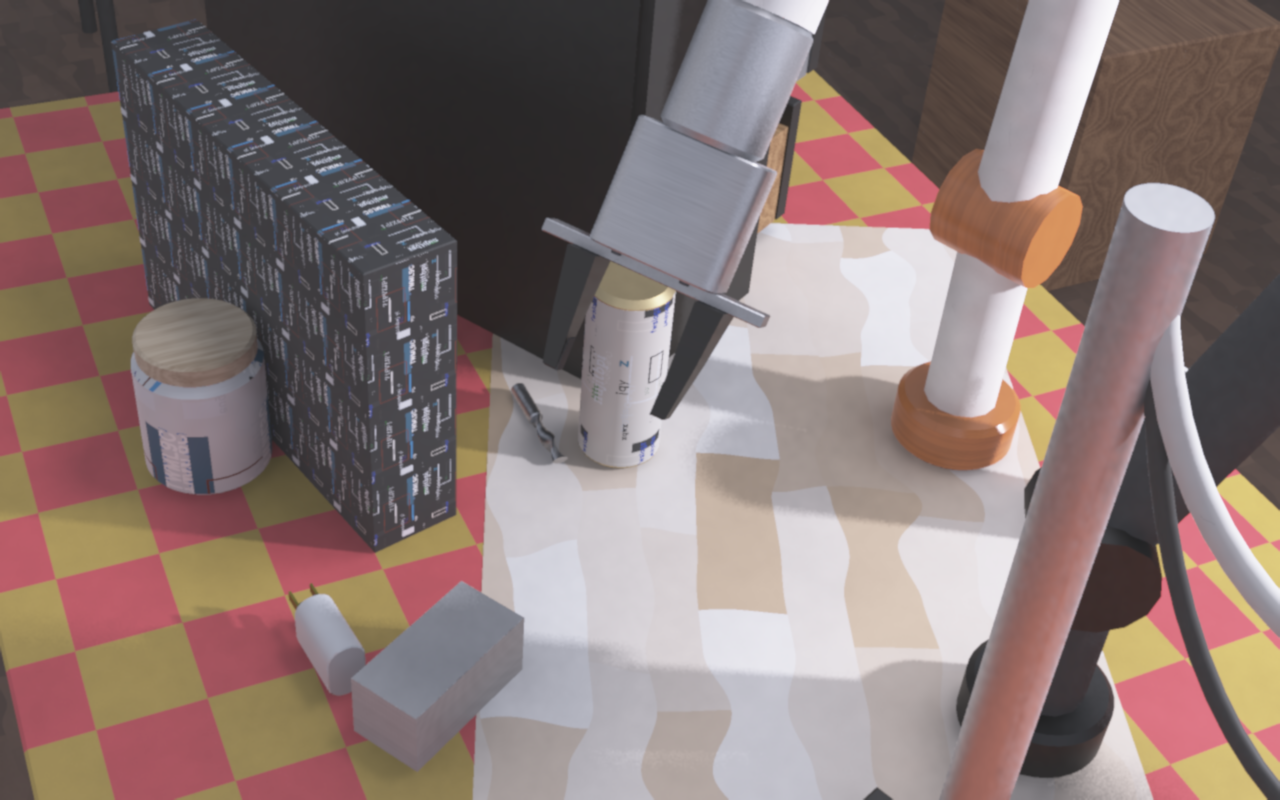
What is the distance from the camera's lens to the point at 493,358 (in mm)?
1135

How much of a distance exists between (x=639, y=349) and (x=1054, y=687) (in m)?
0.311

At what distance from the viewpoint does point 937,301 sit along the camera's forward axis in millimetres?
1227

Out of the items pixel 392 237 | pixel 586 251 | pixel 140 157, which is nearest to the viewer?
pixel 586 251

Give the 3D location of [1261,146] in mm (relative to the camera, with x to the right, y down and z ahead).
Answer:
(1189, -485, 3147)

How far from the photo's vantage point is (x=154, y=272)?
44.04 inches

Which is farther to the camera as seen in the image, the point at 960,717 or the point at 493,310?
the point at 493,310

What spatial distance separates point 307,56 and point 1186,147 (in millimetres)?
1880

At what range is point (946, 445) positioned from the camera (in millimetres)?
1064

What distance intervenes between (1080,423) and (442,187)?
1.997ft

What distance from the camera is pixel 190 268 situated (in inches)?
41.68

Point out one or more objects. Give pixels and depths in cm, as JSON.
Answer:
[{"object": "can", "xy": [624, 368], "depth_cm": 100.0}, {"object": "block", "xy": [437, 675], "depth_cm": 85.9}]

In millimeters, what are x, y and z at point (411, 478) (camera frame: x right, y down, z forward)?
(-134, 46, 967)

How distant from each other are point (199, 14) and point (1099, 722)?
2774 millimetres

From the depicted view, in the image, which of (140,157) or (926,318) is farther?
(926,318)

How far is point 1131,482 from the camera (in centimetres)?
78.1

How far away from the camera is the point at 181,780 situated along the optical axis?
0.849 meters

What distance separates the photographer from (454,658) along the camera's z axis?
86.8 cm
